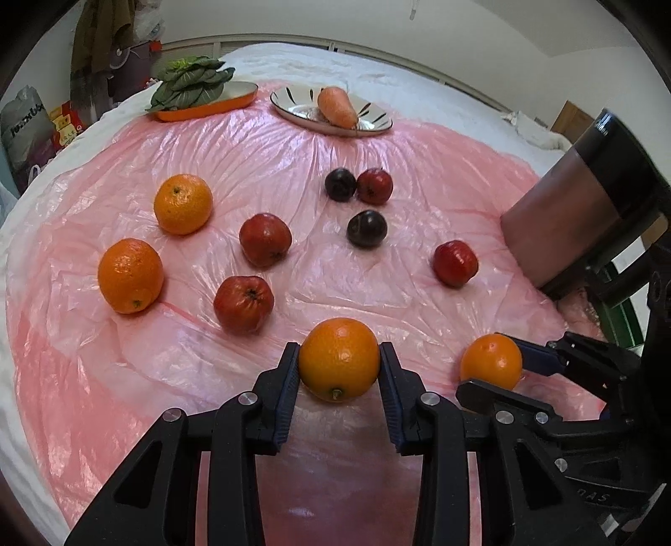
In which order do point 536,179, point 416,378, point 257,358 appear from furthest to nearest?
point 536,179, point 257,358, point 416,378

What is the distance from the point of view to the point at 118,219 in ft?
0.454

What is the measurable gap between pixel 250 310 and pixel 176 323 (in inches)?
1.89

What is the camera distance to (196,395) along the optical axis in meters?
0.100

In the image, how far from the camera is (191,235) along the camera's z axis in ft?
0.523

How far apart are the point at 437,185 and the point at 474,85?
1.945 metres

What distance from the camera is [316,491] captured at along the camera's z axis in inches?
3.34

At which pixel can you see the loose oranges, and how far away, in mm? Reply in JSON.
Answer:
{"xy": [131, 276], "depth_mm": 107}

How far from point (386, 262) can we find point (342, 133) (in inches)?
7.94

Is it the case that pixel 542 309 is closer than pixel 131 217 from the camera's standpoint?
No

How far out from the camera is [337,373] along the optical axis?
0.098m

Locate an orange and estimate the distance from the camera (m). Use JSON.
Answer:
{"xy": [339, 364], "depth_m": 0.099}

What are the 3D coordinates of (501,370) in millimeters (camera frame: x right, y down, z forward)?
(90, 47, 113)

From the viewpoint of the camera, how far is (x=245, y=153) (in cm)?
21.4

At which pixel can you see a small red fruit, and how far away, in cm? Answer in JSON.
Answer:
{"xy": [375, 185], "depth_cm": 20.5}

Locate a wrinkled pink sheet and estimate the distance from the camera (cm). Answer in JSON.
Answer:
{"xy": [377, 142], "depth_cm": 29.1}

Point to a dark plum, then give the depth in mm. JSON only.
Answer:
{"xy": [366, 228], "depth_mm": 177}

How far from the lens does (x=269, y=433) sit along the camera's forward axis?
6.7cm

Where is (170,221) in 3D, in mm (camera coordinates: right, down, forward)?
(-111, -41, 143)

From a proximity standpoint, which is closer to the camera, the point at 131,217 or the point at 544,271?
the point at 131,217

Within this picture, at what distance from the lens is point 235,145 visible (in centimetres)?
21.7

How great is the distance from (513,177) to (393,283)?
0.399 metres

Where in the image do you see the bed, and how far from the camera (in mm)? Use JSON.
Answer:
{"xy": [419, 84], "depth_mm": 742}
